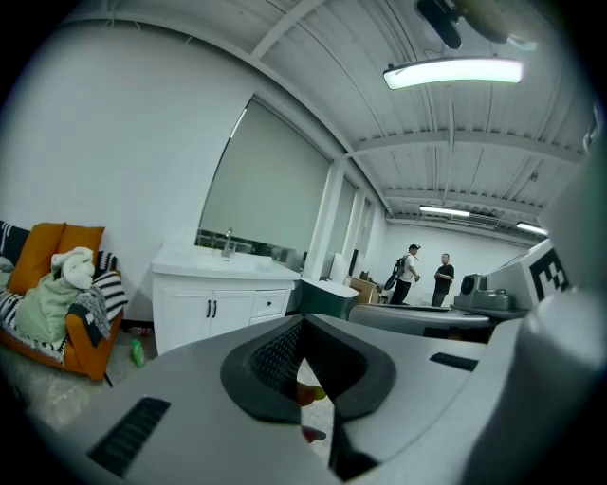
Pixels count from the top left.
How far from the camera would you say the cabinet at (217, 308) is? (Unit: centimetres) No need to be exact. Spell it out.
Seventy-nine centimetres.
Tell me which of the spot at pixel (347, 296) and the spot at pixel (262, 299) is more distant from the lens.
The spot at pixel (347, 296).
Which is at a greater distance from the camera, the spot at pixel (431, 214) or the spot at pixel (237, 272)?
The spot at pixel (431, 214).
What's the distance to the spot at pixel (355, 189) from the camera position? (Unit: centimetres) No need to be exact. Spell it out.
Three hundred ten centimetres.
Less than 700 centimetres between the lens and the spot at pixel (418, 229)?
Yes.
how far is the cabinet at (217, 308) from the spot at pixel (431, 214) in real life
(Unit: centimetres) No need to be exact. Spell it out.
Five hundred twenty-one centimetres.
